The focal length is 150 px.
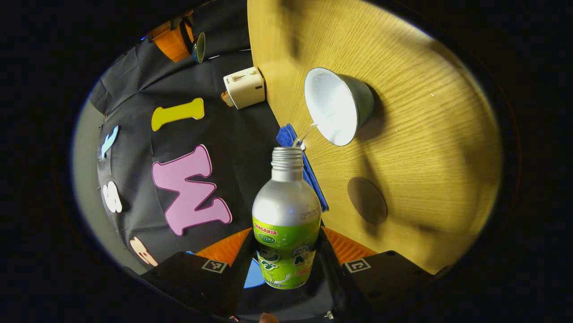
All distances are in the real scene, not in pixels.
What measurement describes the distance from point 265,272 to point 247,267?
0.041m

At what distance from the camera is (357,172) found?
0.192m

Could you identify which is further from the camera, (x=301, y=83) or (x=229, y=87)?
(x=229, y=87)

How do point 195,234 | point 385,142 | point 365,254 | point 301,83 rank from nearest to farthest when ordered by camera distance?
1. point 365,254
2. point 385,142
3. point 301,83
4. point 195,234

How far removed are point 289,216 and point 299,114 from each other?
0.962 ft

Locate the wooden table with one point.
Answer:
(425,134)

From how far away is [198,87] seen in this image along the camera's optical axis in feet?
1.834

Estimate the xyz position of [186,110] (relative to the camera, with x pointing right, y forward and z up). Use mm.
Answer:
(-509, 533, 300)

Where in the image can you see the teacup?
(336,106)

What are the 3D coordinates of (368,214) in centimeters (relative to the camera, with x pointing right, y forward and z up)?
(12.8, 19.6, -9.2)

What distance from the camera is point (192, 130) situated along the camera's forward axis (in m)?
0.521

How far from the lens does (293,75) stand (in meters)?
0.241

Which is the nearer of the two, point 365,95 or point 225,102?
point 365,95

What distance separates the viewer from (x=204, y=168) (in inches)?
19.31

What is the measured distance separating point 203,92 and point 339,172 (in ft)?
2.491

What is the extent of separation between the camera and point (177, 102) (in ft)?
1.719

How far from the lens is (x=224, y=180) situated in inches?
19.71

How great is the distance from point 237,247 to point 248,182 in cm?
44.5

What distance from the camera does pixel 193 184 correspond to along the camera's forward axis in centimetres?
46.0
